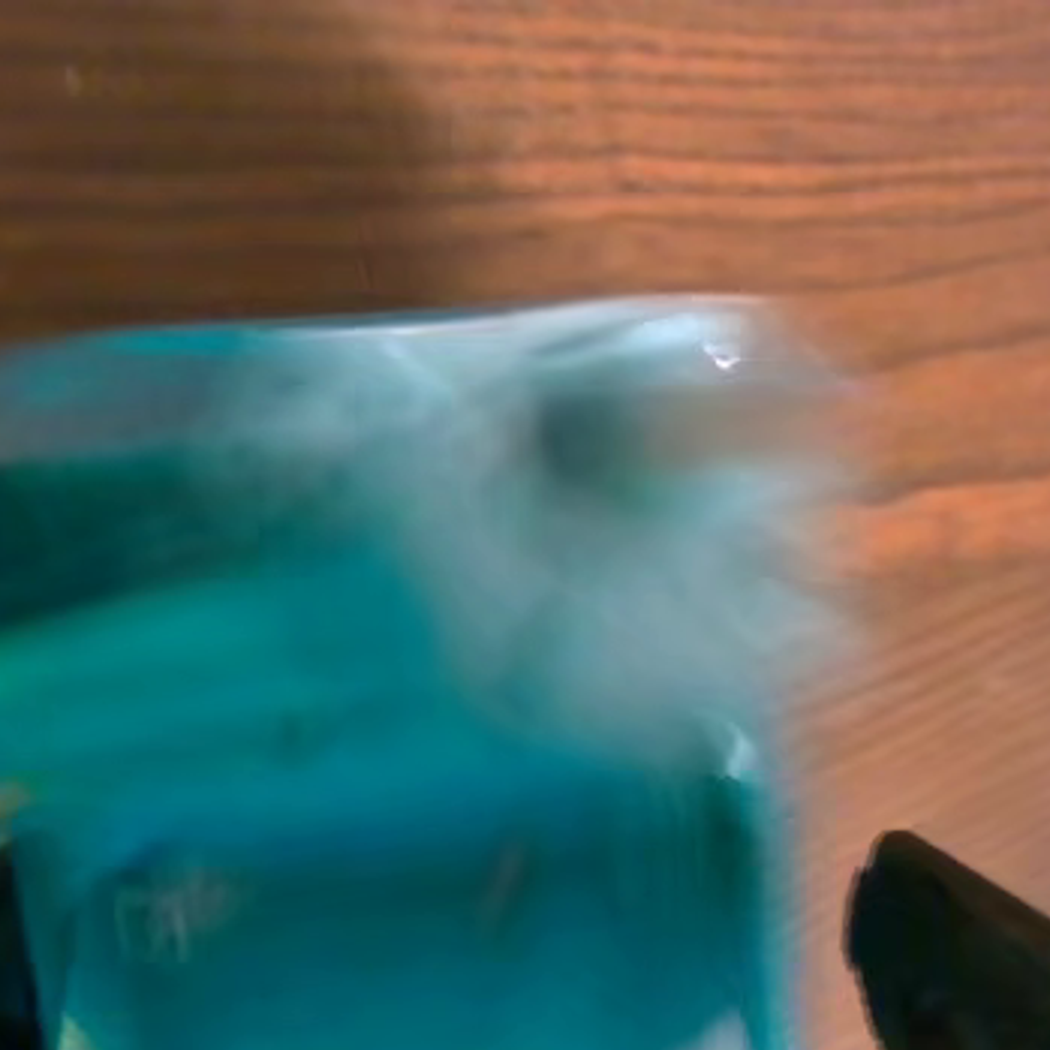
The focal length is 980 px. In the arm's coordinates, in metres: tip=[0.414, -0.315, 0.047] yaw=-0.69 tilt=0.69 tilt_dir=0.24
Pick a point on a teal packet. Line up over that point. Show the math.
Teal packet: at (389, 723)
Spot straight below the gripper: (285, 794)
Offset right in the picture ~ 0.016 m
Offset up in the picture ~ 0.011 m
Picture right, in the arm's axes = (cos(yaw), sin(yaw)) = (cos(-0.69), sin(-0.69)) = (0.771, -0.637)
Picture up, in the arm's axes = (-sin(yaw), cos(yaw)) = (0.637, 0.771)
Move = offset right * picture right + offset up * picture up = 0.016 * (0.771, -0.637) + 0.011 * (0.637, 0.771) = (0.019, -0.002) m
New position = tip + move = (0.414, -0.315) + (0.019, -0.002) = (0.433, -0.317) m
Distance to move = sqrt(0.019**2 + (-0.002)**2) = 0.019 m
Lined up before the move (within 0.02 m)? 0.019 < 0.02, so yes
